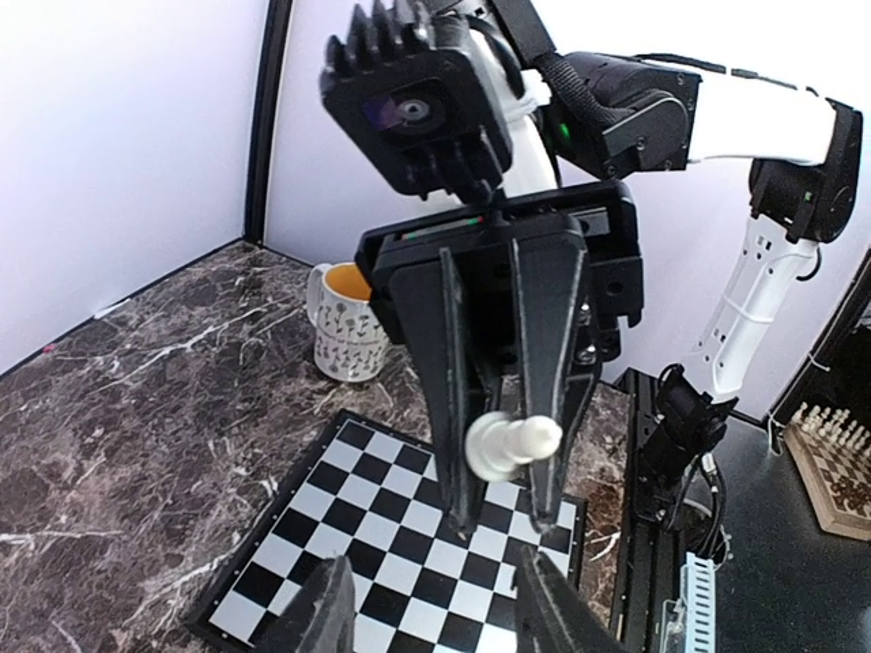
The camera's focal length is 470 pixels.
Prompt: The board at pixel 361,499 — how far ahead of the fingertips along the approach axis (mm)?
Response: About 243 mm

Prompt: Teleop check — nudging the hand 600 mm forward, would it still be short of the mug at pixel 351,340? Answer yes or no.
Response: No

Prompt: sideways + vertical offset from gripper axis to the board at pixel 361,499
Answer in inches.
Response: Left 2.4 in and down 8.6 in

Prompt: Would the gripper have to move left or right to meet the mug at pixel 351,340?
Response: Left

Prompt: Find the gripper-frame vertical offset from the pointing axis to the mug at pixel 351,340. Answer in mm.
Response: Down 133 mm

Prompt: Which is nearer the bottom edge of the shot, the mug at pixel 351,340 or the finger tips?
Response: The finger tips

